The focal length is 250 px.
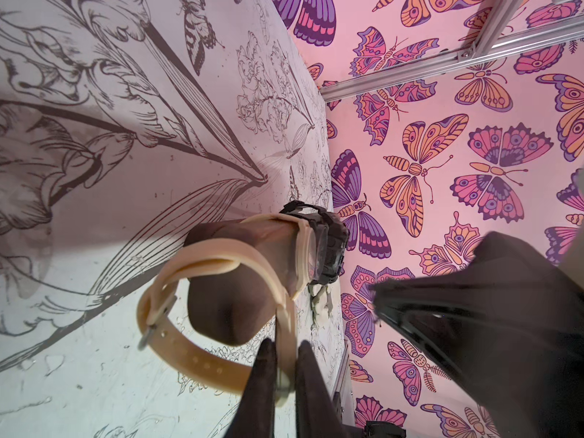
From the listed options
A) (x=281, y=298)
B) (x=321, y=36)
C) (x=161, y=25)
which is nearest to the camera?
(x=281, y=298)

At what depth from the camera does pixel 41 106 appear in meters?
0.107

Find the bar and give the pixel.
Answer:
[229,314]

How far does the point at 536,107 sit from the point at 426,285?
76.6cm

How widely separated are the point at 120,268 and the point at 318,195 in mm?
478

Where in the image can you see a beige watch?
[213,265]

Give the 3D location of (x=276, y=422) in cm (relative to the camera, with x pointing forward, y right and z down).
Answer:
(6.0, -0.4, 4.6)

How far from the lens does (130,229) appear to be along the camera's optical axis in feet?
0.468

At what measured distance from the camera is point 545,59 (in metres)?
0.598

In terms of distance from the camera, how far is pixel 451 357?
0.137 meters

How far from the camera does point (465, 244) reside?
66.5cm

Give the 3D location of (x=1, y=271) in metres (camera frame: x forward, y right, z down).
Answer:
(0.092, -0.112, 0.019)

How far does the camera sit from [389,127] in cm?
72.7

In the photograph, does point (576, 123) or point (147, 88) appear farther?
point (576, 123)

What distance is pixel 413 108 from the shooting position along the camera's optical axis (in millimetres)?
704

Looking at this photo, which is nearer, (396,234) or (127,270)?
(127,270)

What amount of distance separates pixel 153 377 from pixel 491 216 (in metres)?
0.780

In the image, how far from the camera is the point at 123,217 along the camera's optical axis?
13.9 centimetres

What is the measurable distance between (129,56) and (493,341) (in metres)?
0.254
